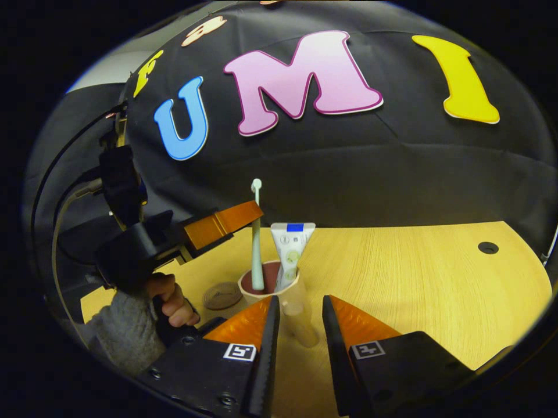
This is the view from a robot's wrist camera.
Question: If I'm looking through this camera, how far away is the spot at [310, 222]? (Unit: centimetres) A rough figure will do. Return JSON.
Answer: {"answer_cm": 54}

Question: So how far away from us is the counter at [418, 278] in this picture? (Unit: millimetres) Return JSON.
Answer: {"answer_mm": 221}

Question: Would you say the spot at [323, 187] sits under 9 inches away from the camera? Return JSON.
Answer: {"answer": false}

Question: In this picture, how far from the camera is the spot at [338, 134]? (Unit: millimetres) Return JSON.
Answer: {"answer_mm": 369}

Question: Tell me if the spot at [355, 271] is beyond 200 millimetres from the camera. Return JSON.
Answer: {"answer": true}

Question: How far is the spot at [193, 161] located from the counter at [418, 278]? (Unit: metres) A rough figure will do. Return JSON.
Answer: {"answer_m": 0.72}

